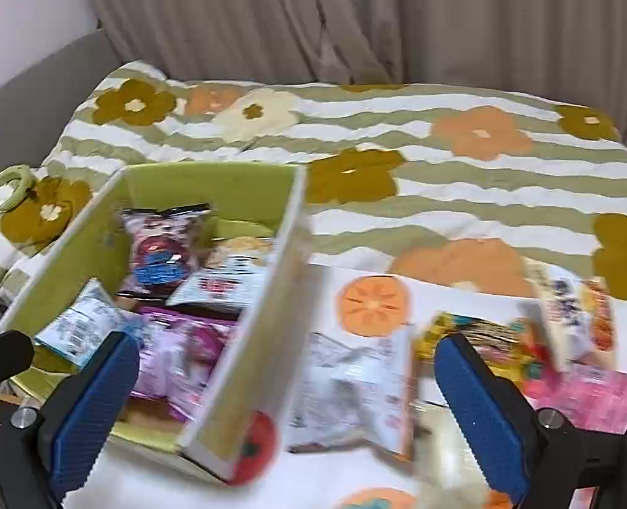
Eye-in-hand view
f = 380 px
distance from camera to point (x=515, y=438)? Write numbers in words. Answer: Sixty-nine millimetres.
How much more remote from the camera is point (x=481, y=270) than point (x=185, y=340)? Write numbers in words. Answer: Three hundred forty-two millimetres.
Could you estimate how far point (x=17, y=366) is from the camera? Write numbers in words. Answer: One hundred fifteen millimetres.
Does the camera see point (x=356, y=342) at a greater distance than point (x=43, y=21)? Answer: No.
Where along the depth axis is point (x=458, y=393), counting from the camera? Write numbers in words. Answer: Ninety-nine millimetres.
Any idea how far point (x=481, y=270) is from point (x=515, y=438)? Write numbers in words. Answer: Six hundred forty-three millimetres.
